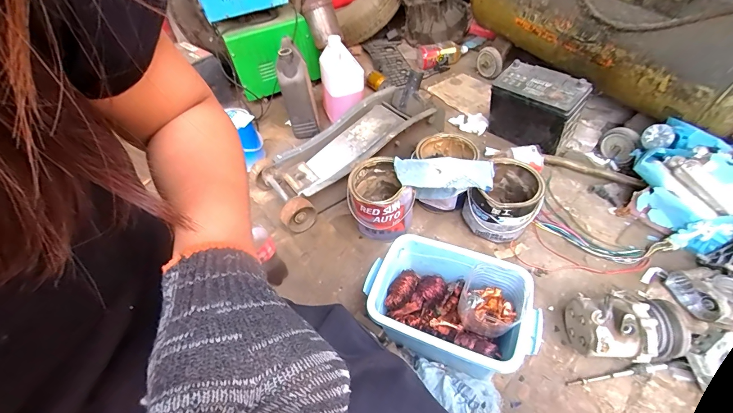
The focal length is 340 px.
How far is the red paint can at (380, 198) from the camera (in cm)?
85.1
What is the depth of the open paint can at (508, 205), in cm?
80.2
